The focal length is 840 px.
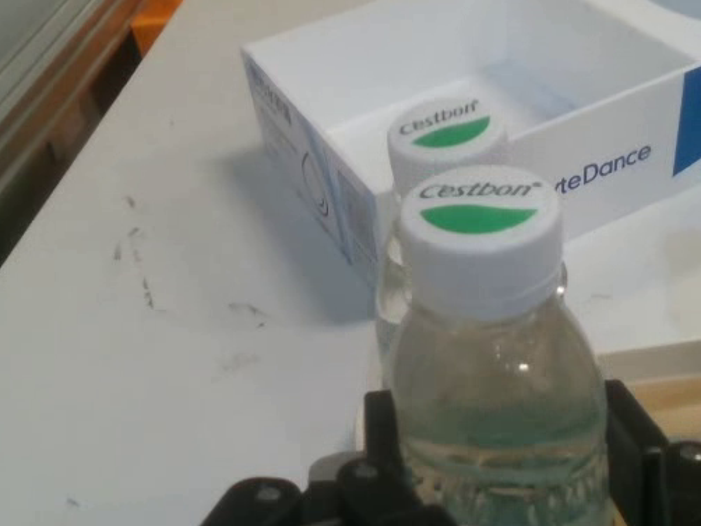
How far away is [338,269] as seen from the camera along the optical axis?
473mm

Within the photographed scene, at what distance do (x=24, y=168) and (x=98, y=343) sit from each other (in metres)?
0.391

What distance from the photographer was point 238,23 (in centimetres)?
74.1

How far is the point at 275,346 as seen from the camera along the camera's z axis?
17.01 inches

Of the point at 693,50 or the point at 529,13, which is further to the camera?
the point at 529,13

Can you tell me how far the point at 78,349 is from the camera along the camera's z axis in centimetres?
44.9

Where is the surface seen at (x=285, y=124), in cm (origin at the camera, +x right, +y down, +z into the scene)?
(-3.8, -8.1, 49.5)

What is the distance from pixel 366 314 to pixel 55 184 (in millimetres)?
611

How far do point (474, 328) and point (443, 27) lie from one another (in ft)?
1.482

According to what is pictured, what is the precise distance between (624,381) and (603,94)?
0.725 ft

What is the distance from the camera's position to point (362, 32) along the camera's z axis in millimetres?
555

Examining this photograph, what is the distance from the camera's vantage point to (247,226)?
515 millimetres

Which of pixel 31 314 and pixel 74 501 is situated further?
pixel 31 314

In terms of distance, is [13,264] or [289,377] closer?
[289,377]

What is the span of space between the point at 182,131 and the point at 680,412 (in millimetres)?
395

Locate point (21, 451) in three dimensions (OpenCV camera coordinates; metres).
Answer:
(-0.156, 0.090, 0.400)

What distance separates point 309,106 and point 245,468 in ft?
0.904

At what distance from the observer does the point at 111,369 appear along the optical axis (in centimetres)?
43.5

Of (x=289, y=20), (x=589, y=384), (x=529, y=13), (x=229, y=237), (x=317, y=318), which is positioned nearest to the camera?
(x=589, y=384)

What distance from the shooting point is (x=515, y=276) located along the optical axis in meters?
0.156

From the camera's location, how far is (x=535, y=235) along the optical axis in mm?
155

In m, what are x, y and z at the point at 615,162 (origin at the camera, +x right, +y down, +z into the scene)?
(0.138, -0.053, 0.446)

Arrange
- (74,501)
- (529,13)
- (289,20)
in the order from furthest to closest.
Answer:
(289,20), (529,13), (74,501)
